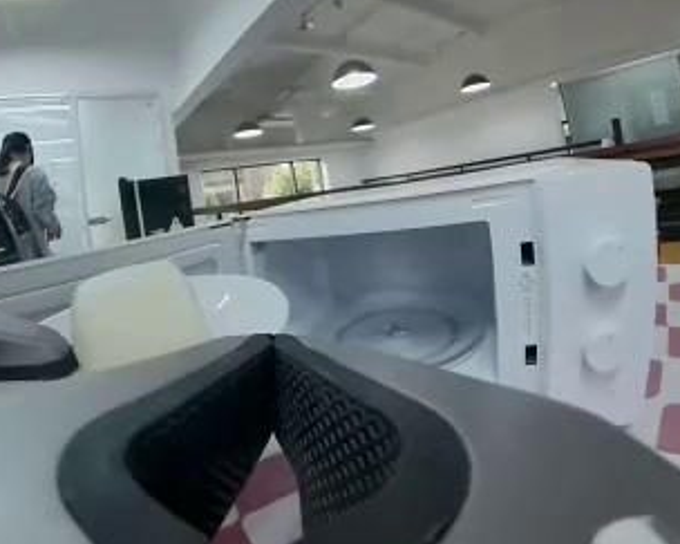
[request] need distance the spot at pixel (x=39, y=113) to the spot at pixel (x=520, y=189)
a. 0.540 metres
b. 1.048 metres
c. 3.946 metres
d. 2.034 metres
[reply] c.
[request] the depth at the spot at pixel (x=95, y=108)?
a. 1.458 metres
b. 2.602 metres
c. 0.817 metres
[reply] b.
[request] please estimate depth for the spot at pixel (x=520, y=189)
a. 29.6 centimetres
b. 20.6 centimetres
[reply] a.
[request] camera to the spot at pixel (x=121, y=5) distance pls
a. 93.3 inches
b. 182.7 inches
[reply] a.
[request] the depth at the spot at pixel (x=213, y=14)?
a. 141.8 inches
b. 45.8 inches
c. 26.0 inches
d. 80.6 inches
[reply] d.
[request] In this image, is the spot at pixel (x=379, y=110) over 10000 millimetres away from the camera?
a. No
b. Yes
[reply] a.
